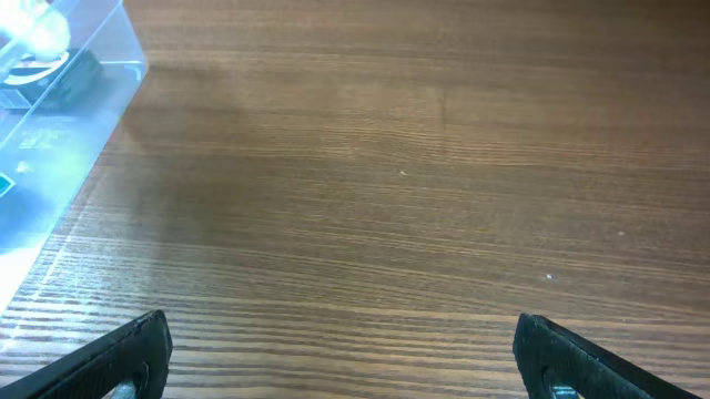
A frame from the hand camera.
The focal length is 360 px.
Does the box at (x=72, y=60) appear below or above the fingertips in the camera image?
In the camera image, the box at (x=72, y=60) is above the fingertips.

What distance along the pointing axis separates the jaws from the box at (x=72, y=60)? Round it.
The gripper's remaining advance to be level with the box at (x=72, y=60) is 20 cm.

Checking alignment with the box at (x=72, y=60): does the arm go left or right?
With the gripper as reference, the box at (x=72, y=60) sits to the left.

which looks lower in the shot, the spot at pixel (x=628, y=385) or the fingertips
In the shot, the spot at pixel (x=628, y=385) appears lower than the fingertips.

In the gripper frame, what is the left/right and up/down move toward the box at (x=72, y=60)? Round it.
The in-plane displacement from the gripper axis to the box at (x=72, y=60) amounts to 20 cm to the left and 6 cm up.

